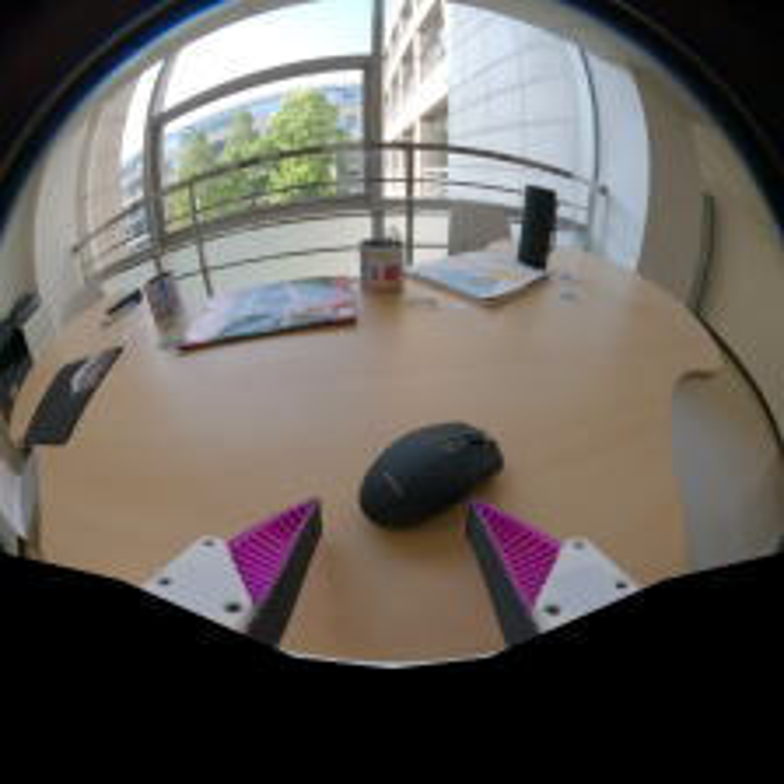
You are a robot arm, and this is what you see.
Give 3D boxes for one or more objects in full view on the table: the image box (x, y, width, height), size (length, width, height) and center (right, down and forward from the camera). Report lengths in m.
1. black computer mouse: [360, 424, 144, 104]; [0.102, 0.052, 0.038]; [0.027, 0.059, 0.206] m

